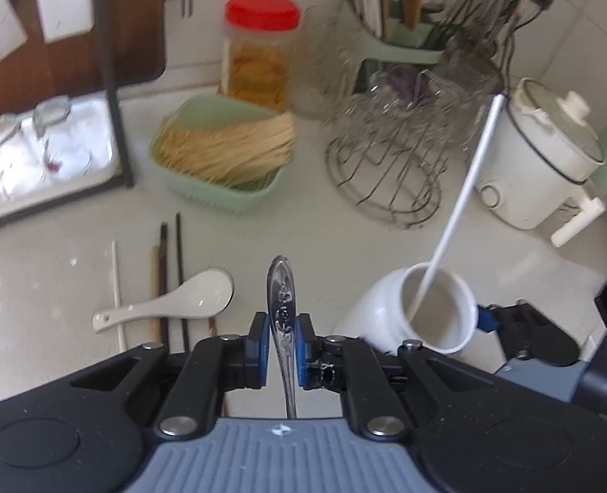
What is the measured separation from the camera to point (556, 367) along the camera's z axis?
175mm

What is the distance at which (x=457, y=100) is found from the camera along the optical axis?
0.398m

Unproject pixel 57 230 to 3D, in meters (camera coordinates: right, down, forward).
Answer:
(-0.267, -0.016, 0.314)

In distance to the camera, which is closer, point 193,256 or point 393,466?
point 393,466

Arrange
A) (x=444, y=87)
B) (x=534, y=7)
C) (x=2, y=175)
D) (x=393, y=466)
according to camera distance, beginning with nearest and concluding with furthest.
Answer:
1. (x=393, y=466)
2. (x=2, y=175)
3. (x=444, y=87)
4. (x=534, y=7)

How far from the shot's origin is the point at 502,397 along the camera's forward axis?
0.065m

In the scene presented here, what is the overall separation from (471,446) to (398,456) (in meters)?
0.014

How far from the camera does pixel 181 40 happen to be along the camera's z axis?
402mm

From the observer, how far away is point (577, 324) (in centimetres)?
43.0

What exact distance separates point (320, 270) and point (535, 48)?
938 mm

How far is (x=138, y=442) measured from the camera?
0.051 metres

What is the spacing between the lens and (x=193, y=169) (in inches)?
13.51

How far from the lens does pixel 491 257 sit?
0.447m

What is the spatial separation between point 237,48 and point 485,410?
428 mm

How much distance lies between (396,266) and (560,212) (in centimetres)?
41.0

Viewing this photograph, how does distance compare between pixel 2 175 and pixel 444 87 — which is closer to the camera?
pixel 2 175

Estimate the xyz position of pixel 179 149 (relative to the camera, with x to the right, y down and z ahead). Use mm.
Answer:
(-128, -101, 339)

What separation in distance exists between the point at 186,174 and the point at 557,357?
36.4 cm

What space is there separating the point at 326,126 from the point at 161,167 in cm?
27.5

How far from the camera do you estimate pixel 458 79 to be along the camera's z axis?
0.447m

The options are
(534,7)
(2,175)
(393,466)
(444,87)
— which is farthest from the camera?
(534,7)

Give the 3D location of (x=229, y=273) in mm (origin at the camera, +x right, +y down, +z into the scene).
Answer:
(-67, 25, 314)

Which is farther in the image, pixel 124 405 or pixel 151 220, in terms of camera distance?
pixel 151 220
